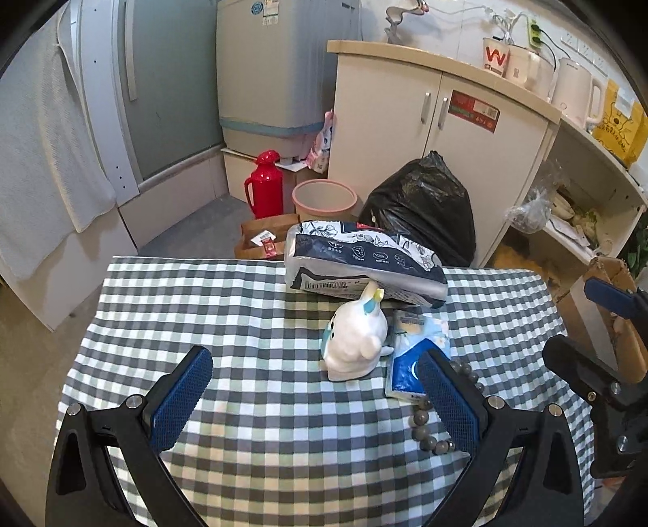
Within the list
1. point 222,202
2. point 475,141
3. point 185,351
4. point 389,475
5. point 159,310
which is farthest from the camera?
point 222,202

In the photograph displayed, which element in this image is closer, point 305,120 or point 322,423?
point 322,423

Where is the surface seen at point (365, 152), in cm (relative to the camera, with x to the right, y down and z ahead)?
(18.1, -44.3, 78.9)

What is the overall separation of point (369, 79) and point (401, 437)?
87.6 centimetres

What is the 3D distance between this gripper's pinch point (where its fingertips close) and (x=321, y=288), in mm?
59

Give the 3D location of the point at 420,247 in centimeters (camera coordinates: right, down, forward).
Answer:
(8.8, -2.5, 19.1)

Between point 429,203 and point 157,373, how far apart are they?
0.717 m

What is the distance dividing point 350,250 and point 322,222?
0.048 m

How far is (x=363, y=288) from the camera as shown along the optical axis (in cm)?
16.7

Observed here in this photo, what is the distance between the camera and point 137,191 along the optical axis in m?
0.842

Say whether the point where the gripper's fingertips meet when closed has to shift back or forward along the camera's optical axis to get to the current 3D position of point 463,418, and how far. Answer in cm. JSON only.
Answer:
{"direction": "back", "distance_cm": 6.7}

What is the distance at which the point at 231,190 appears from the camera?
124.1 cm

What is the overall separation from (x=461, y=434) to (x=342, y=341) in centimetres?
10.1

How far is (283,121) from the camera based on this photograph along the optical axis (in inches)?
30.50

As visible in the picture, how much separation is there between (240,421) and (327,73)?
101.4 centimetres

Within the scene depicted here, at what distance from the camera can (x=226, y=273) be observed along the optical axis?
0.766ft

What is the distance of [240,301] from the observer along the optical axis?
0.715ft

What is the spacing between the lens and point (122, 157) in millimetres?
692

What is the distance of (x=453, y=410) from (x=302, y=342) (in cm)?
14.3

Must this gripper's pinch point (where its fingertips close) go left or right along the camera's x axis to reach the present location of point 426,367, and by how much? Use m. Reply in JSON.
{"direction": "right", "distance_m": 0.050}

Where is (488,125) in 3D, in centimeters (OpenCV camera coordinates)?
(48.9, -42.6, 47.3)

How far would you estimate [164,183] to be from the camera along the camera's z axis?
3.075 ft

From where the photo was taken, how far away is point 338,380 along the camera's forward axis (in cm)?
17.9

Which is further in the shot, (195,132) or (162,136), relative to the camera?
(195,132)

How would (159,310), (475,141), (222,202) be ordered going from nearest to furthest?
(159,310)
(475,141)
(222,202)

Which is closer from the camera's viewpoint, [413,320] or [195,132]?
[413,320]

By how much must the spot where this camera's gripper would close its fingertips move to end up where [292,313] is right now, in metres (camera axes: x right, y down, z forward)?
(-0.019, -0.003, 0.088)
